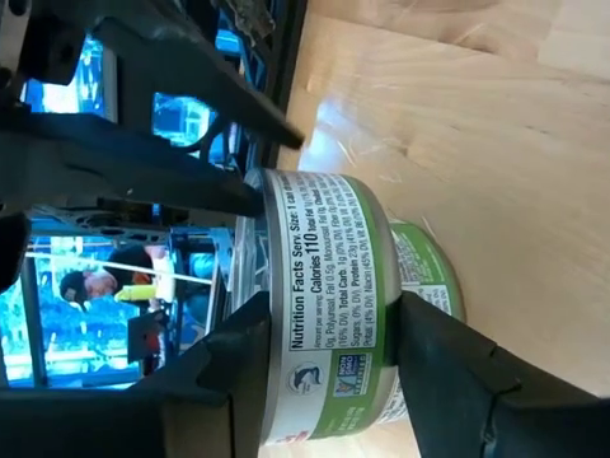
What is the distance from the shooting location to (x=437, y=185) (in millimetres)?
168

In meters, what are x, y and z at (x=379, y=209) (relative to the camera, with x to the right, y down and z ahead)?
(0.021, -0.005, 0.115)

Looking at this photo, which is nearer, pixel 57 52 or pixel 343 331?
pixel 343 331

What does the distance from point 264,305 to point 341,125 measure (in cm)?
17.8

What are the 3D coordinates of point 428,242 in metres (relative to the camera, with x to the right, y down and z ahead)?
(0.047, 0.005, 0.158)

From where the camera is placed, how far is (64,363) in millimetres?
3050

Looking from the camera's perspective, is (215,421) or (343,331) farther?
(343,331)

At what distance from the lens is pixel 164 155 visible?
11.4 cm

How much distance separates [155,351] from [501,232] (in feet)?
7.848

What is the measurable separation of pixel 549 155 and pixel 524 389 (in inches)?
3.46

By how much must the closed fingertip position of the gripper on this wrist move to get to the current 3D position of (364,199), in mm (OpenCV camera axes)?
(8, -29, 5)

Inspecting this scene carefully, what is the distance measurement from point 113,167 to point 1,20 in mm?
46

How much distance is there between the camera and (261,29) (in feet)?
0.958

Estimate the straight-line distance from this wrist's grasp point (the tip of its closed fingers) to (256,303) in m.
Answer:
0.029

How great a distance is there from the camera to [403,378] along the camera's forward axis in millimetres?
96

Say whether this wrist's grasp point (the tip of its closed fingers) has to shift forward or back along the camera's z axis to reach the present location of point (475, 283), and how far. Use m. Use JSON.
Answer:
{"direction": "forward", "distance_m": 0.039}

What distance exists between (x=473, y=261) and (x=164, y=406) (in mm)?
136

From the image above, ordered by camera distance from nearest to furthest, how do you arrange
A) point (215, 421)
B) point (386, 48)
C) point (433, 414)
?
point (215, 421) < point (433, 414) < point (386, 48)

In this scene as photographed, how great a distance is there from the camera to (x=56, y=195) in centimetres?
10.8

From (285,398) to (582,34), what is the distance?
12.5 cm

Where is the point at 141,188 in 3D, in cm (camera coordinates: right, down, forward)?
(-4.5, -1.1, 11.2)

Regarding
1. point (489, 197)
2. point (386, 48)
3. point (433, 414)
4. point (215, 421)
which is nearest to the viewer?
point (215, 421)

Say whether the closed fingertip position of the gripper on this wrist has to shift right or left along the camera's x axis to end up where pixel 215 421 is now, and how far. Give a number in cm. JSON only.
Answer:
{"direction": "left", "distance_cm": 1.8}

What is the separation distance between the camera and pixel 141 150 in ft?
0.364

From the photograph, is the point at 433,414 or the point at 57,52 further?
the point at 57,52

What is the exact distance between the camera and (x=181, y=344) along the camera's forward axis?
202.7 centimetres

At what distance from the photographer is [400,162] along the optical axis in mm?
192
